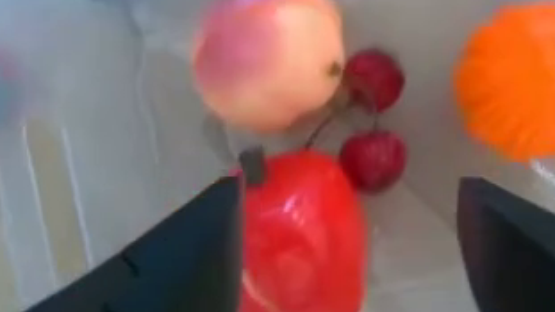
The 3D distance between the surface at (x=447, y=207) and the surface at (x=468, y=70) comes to 0.056 m.
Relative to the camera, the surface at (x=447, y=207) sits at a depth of 0.217 m.
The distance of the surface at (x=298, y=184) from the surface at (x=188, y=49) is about 0.089 m.
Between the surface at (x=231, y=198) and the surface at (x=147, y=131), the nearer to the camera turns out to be the surface at (x=231, y=198).
